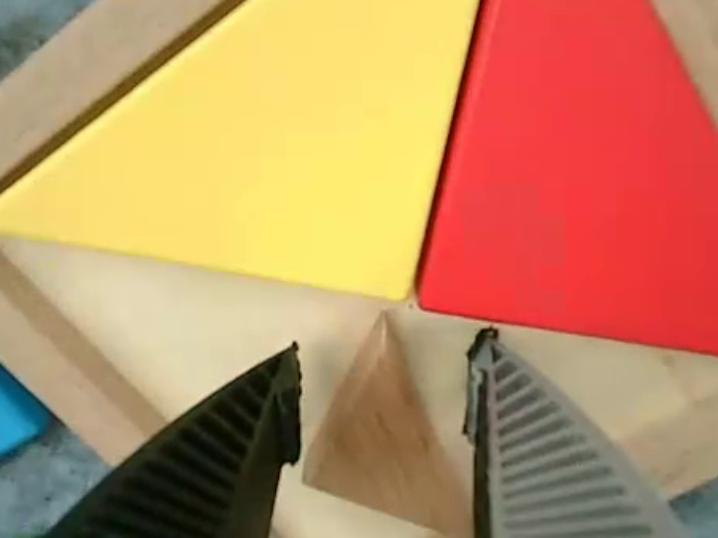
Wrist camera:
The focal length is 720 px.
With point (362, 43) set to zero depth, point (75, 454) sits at 4 cm.
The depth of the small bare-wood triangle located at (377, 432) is 12 cm.
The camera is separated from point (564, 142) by 10 cm.
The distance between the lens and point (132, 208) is 10 cm.
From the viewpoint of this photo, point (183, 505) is 9 cm away.
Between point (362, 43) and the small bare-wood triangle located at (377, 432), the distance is 6 cm.
